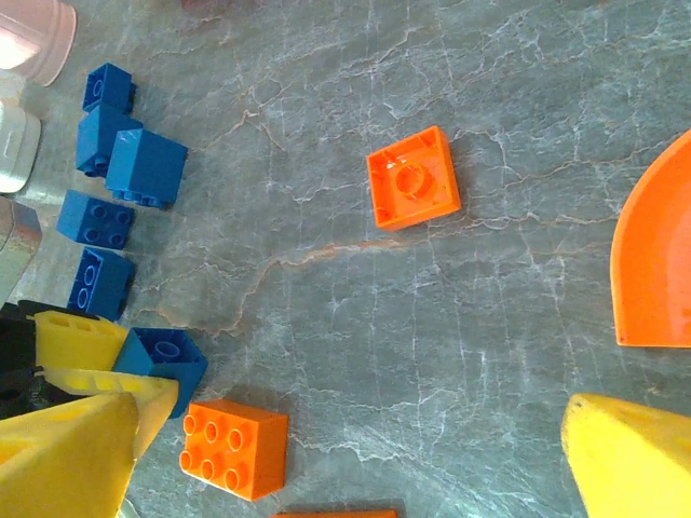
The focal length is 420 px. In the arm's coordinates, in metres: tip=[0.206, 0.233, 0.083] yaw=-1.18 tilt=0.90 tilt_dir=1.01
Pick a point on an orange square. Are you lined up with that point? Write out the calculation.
Orange square: at (412, 192)
Where the gripper would land if lowered straight down: (467, 392)
Error right in the picture ≈ -0.011 m
Error up in the picture ≈ 0.073 m
Picture right, in the arm's axes = (cos(yaw), sin(yaw)) = (cos(-1.18), sin(-1.18)) = (0.381, -0.925)
Picture up, in the arm's axes = (-sin(yaw), cos(yaw)) = (0.925, 0.381)
Move = error right × picture right + error up × picture up = -0.011 × (0.381, -0.925) + 0.073 × (0.925, 0.381) = (0.063, 0.038) m
New position = tip + move = (0.206, 0.233) + (0.063, 0.038) = (0.269, 0.271) m
Length of the move = √(0.063² + 0.038²) = 0.074 m
Lined up (within 0.02 m)? 0.074 ≥ 0.02, so no
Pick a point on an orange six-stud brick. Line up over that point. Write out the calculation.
Orange six-stud brick: at (234, 448)
Where the gripper would land if lowered straight down: (467, 392)
Error right in the picture ≈ -0.094 m
Error up in the picture ≈ -0.025 m
Picture right, in the arm's axes = (cos(yaw), sin(yaw)) = (cos(-1.18), sin(-1.18)) = (0.381, -0.925)
Picture up, in the arm's axes = (-sin(yaw), cos(yaw)) = (0.925, 0.381)
Move = error right × picture right + error up × picture up = -0.094 × (0.381, -0.925) + (-0.025) × (0.925, 0.381) = (-0.059, 0.077) m
New position = tip + move = (0.206, 0.233) + (-0.059, 0.077) = (0.147, 0.310) m
Length of the move = √((-0.059)² + 0.077²) = 0.097 m
Lined up already (within 0.02 m)? 0.097 ≥ 0.02, so no
